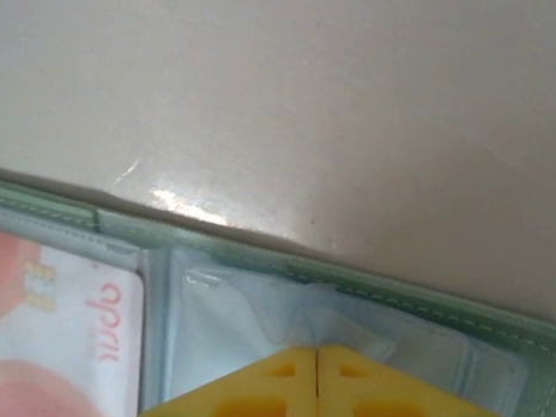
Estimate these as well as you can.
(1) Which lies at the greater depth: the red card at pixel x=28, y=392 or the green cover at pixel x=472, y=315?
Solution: the red card
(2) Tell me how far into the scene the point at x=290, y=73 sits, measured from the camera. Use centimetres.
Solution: approximately 8.7 cm
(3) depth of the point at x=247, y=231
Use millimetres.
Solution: approximately 99 mm
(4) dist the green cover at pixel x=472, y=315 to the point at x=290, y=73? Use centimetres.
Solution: approximately 5.8 cm
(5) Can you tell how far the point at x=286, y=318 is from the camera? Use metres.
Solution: approximately 0.098 m
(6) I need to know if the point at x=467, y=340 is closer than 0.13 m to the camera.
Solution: yep
